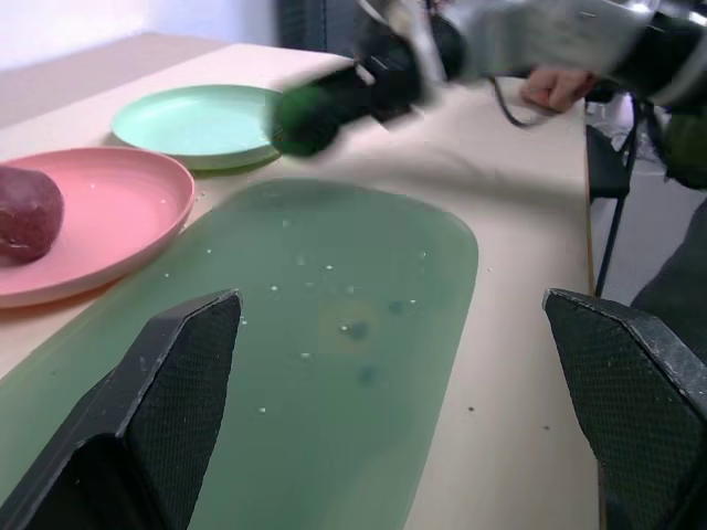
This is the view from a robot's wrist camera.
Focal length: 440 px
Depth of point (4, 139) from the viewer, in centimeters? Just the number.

44.6

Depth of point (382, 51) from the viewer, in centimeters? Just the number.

31.1

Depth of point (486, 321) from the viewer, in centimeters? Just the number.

26.2

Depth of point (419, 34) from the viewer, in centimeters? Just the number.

30.9

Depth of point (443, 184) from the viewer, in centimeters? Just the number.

39.0

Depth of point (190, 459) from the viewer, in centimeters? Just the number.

7.1

